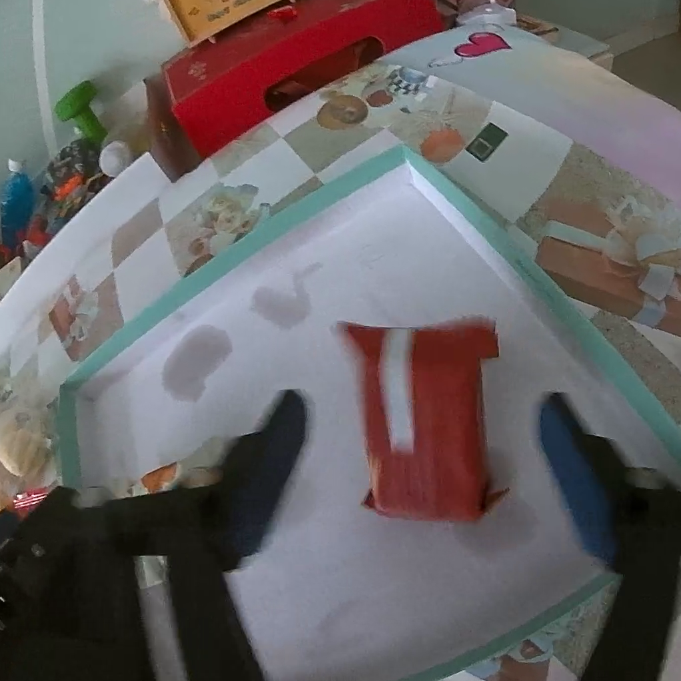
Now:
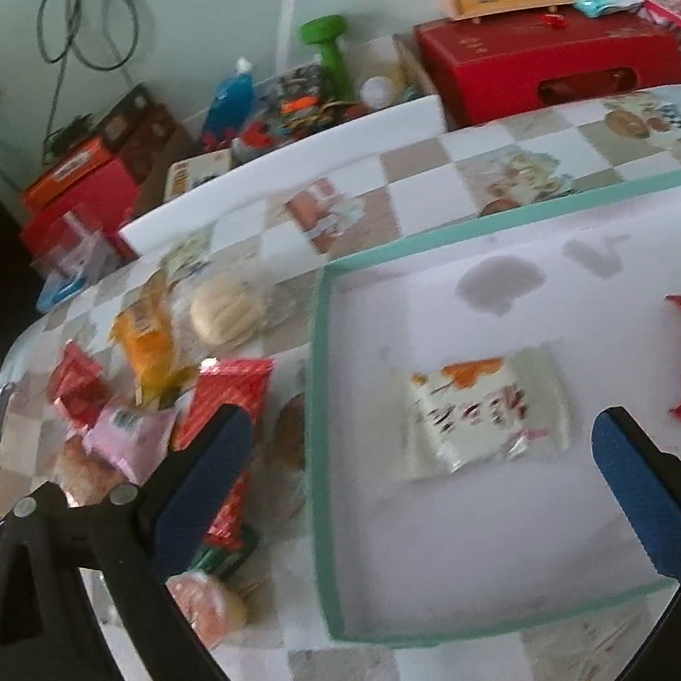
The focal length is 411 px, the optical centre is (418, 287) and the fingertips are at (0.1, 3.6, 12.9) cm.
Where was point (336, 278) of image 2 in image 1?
[76, 391]
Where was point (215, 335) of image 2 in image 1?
[16, 470]
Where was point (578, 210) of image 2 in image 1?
[260, 249]
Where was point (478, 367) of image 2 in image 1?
[162, 474]
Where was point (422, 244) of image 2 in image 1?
[127, 339]
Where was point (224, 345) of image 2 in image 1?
[26, 477]
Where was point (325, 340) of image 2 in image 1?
[75, 458]
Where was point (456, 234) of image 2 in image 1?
[149, 319]
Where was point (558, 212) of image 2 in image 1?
[240, 258]
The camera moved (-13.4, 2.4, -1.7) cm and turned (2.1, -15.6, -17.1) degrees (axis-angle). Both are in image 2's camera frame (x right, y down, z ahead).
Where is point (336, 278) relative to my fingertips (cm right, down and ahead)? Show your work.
In image 1: (76, 391)
Lens distortion: too large to triangulate
Estimated depth ≈ 28.3 cm
Right of the camera = (x - centre x) * depth / focal length = (336 - 418) * 28.3 / 411 = -5.6 cm
Down from the camera = (y - centre y) * depth / focal length = (278 - 287) * 28.3 / 411 = -0.6 cm
Offset = (right, down, depth) - fingertips = (-5.6, -0.6, 28.3) - (0.1, 3.6, 12.9) = (-5.7, -4.2, 15.4) cm
If I closed now, would that point be between the fingertips? no
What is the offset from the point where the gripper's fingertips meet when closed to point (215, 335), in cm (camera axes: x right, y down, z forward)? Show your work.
In image 1: (16, 470)
Lens distortion: too large to triangulate
Estimated depth ≈ 26.6 cm
Right of the camera ≈ -14.4 cm
Down from the camera ≈ 3.4 cm
Offset = (right, down, depth) - fingertips = (-14.4, 3.4, 26.6) - (0.1, 3.6, 12.9) = (-14.5, -0.2, 13.7) cm
If I closed now, would that point be between the fingertips? no
